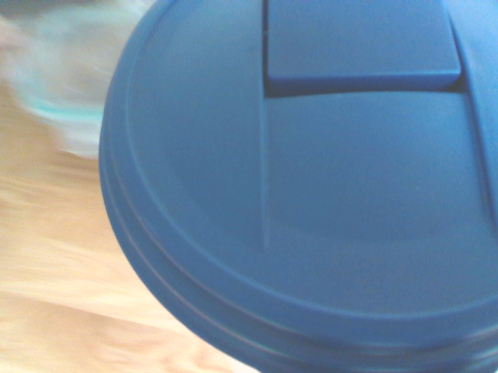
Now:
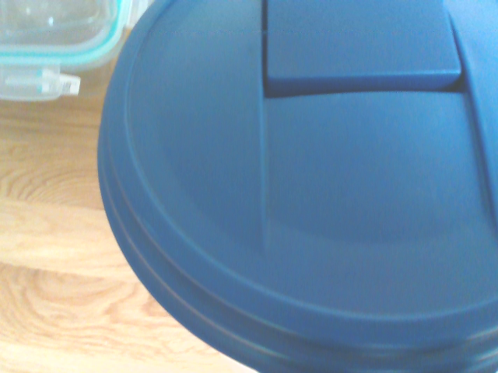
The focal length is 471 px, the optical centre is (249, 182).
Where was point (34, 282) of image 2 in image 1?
[97, 327]
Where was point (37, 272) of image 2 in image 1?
[100, 317]
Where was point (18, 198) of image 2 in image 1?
[82, 245]
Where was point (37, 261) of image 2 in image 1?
[99, 307]
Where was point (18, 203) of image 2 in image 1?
[82, 251]
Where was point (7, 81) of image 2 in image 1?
[77, 138]
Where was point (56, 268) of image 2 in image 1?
[117, 315]
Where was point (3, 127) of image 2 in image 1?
[68, 176]
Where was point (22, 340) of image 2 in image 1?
out of view
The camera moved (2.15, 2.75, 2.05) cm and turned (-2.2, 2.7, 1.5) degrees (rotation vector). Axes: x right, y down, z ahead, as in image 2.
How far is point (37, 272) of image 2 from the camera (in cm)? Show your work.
Same point in image 1: (100, 317)
Lens distortion: small
Without the rotation = (100, 317) rotated by (2.2, -2.7, -1.5) degrees = (80, 304)
Shift in x = 80 - 37 = 43 px
Pixels from centre = 80 - 249 = -169 px
Depth = (focal length * move right - pixels from centre * move ahead) / shift = (471 * 2.15 - (-169) * 2.05) / 43 = (1012.65 - (-346.45)) / 43 = 1359.1 / 43 = 31.6 cm
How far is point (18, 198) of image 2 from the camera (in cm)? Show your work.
Same point in image 1: (82, 245)
Lens distortion: small
Without the rotation = (82, 245) rotated by (2.2, -2.7, -1.5) degrees = (59, 232)
Shift in x = 59 - 18 = 41 px
Pixels from centre = 59 - 249 = -190 px
Depth = (focal length * move right - pixels from centre * move ahead) / shift = (471 * 2.15 - (-190) * 2.05) / 41 = (1012.65 - (-389.5)) / 41 = 1402.15 / 41 = 34.2 cm
